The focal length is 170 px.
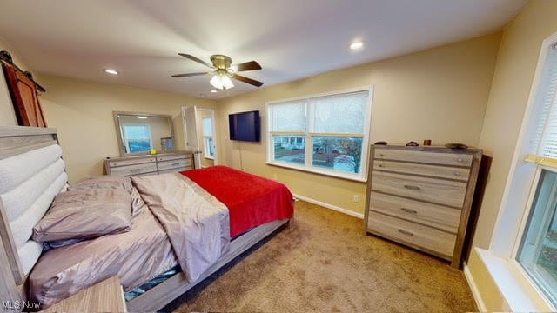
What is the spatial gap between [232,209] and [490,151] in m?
2.43

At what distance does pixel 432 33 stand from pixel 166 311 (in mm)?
3416

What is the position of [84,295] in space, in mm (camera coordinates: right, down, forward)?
(-1015, 727, 887)

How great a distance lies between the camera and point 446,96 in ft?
6.26

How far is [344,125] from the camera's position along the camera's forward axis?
278 centimetres

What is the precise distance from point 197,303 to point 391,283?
5.60 ft

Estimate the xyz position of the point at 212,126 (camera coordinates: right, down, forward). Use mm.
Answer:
(-1897, -867, 4887)

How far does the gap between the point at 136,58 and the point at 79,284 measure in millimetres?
2417

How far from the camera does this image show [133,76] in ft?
9.21

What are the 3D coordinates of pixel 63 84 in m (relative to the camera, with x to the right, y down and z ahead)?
(-3.58, -1.19, 2.81)

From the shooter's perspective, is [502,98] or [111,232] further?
[502,98]

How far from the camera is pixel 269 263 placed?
1807 mm

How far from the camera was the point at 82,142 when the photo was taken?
3016mm

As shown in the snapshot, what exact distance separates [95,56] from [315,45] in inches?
106

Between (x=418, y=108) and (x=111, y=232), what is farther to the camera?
(x=418, y=108)

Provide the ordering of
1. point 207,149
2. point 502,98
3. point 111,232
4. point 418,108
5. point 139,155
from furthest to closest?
point 207,149 > point 139,155 > point 418,108 > point 502,98 > point 111,232

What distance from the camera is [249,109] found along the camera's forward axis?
4.08m

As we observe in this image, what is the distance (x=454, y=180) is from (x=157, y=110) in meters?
5.13

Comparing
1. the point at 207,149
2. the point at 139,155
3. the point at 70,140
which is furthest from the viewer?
the point at 207,149

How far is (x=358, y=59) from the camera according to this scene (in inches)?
90.4

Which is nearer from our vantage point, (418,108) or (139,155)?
(418,108)

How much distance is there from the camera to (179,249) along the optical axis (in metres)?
1.29

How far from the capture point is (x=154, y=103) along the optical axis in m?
3.78
